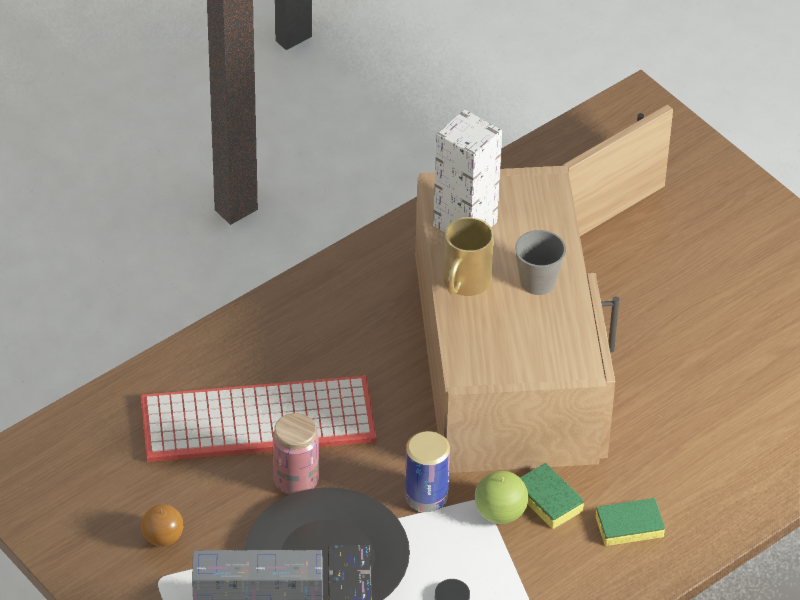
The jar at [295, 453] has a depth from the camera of 15.9 ft.
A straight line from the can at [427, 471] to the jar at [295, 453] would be 0.7 ft long.
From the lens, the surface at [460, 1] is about 22.0 ft away.
